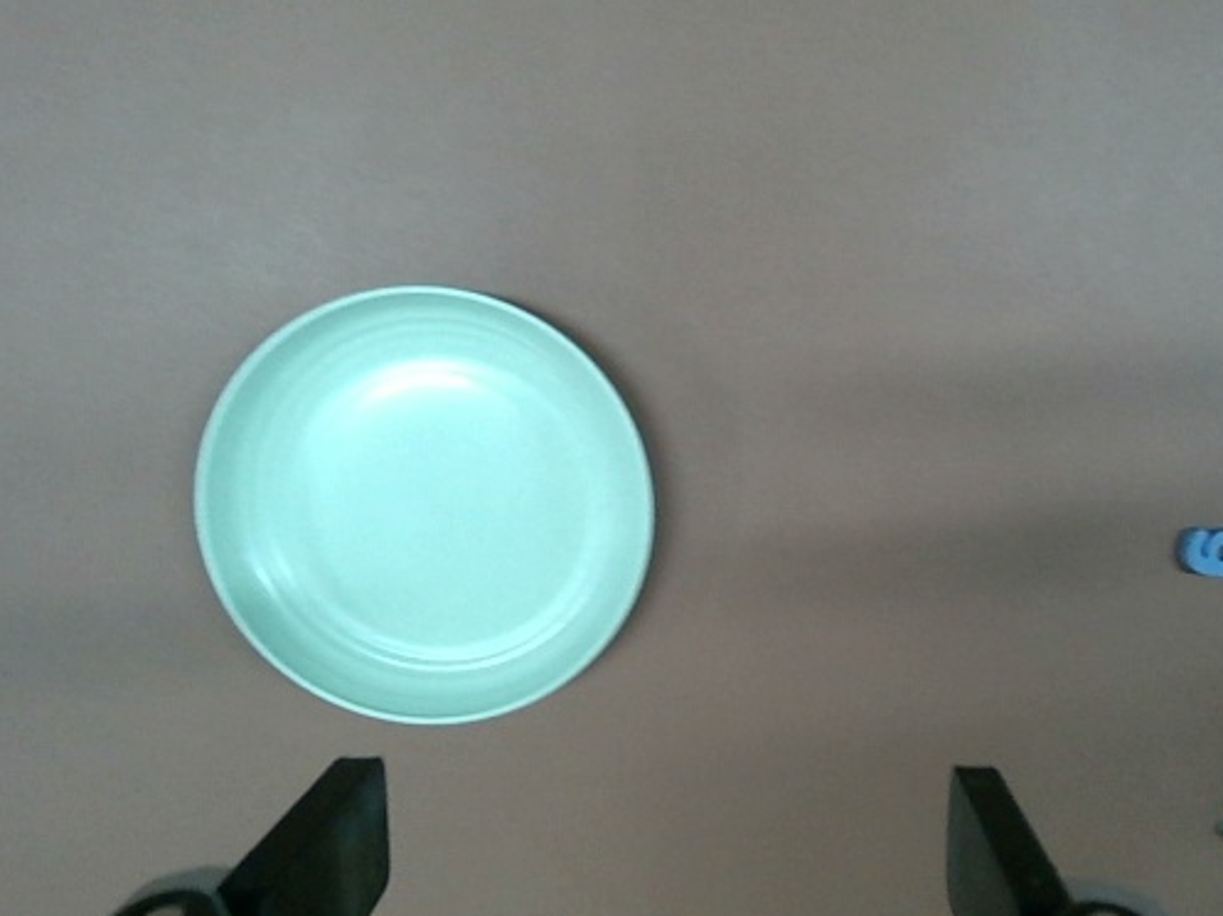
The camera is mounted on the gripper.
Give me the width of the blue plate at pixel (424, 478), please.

Just about 0.201 m.

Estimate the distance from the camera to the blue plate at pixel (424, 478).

I'd estimate 0.444 m.

